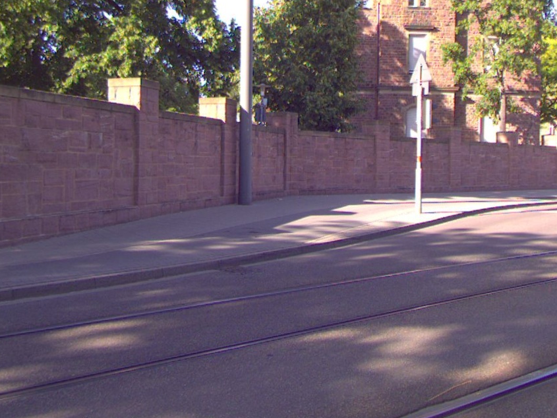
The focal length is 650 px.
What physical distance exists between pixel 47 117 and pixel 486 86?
34.2 meters

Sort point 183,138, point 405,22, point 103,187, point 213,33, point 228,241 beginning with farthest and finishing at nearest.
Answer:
1. point 405,22
2. point 213,33
3. point 183,138
4. point 103,187
5. point 228,241

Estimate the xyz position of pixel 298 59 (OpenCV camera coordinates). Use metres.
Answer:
(0.89, -6.49, 28.98)

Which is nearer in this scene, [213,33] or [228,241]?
[228,241]

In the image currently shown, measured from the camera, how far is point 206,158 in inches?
628

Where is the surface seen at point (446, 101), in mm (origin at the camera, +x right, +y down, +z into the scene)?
(11238, -6962, 43708)

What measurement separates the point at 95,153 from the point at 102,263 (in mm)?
4021

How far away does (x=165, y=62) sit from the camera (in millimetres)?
32152

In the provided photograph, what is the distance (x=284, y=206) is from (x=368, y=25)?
3050 cm

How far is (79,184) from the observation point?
11211mm

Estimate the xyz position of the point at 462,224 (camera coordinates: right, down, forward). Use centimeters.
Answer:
(402, 31, 1447)

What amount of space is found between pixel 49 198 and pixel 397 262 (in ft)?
18.5

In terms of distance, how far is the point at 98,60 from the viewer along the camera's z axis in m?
31.2

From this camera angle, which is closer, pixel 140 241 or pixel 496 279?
pixel 496 279

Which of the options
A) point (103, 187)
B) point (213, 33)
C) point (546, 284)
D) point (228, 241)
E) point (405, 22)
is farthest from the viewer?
point (405, 22)

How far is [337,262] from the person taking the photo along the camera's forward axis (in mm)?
9448

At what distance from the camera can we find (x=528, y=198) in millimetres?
23271

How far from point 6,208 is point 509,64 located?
37462 mm

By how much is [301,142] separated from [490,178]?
12284 millimetres

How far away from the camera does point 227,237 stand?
10.6 meters

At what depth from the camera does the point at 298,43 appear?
84.4 ft

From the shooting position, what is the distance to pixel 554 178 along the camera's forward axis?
34376 mm

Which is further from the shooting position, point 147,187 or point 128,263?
point 147,187
